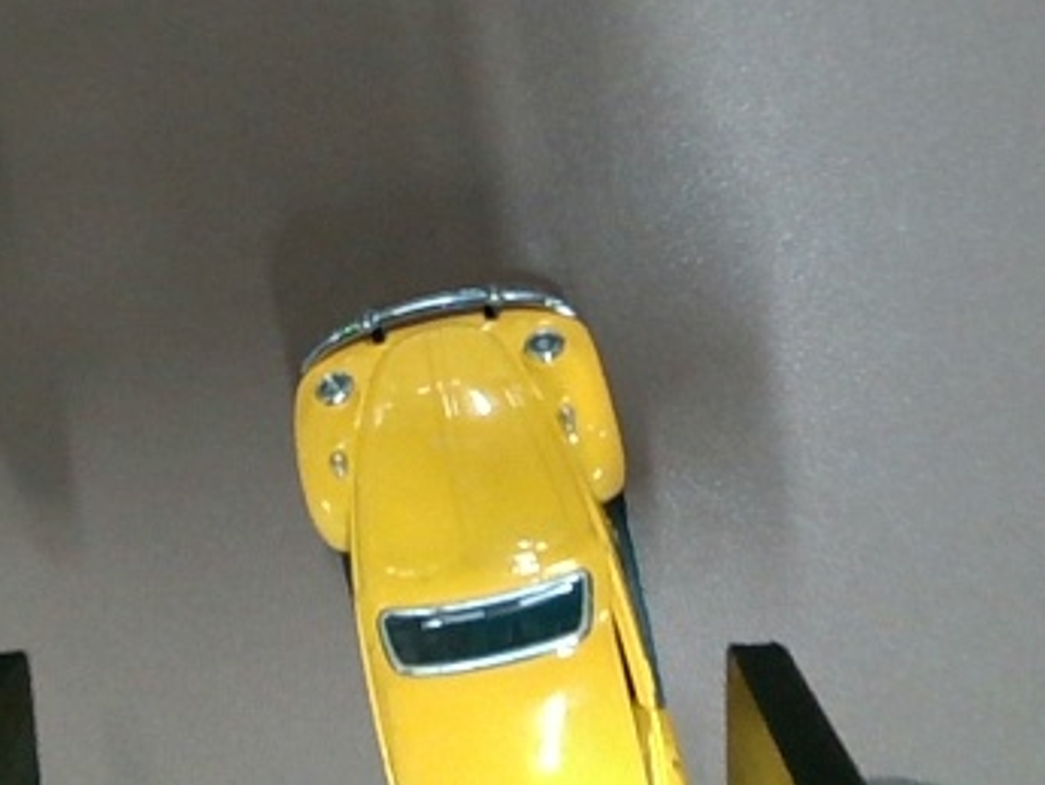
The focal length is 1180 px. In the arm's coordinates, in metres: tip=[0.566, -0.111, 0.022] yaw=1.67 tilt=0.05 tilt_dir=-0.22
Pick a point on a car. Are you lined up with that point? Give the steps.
Car: at (498, 671)
Where the gripper would land: (384, 662)
Offset right in the image ≈ 0.015 m
Offset up in the image ≈ 0.010 m
Image right, in the arm's axes = (cos(yaw), sin(yaw)) = (cos(1.67), sin(1.67)) = (-0.099, 0.995)
Image up, in the arm's axes = (-sin(yaw), cos(yaw)) = (-0.995, -0.099)
Move = offset right × image right + offset up × image up = 0.015 × (-0.099, 0.995) + 0.010 × (-0.995, -0.099) = (-0.011, 0.014) m
Goal = tip + move = (0.566, -0.111) + (-0.011, 0.014) = (0.555, -0.097) m
Distance to move = √((-0.011)² + 0.014²) = 0.018 m
Lined up (within 0.02 m)? 0.018 < 0.02, so yes
